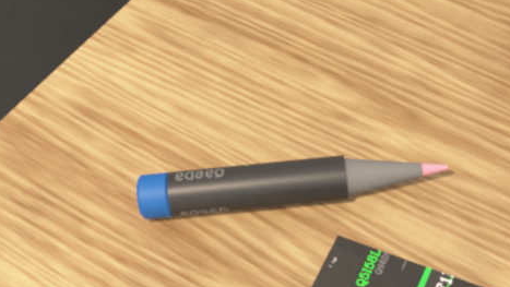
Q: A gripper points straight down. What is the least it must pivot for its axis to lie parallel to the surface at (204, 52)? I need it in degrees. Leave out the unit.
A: 90
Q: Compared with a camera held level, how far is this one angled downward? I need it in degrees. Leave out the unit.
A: 52
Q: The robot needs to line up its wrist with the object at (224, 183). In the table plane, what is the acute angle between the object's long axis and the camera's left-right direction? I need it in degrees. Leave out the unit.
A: 2
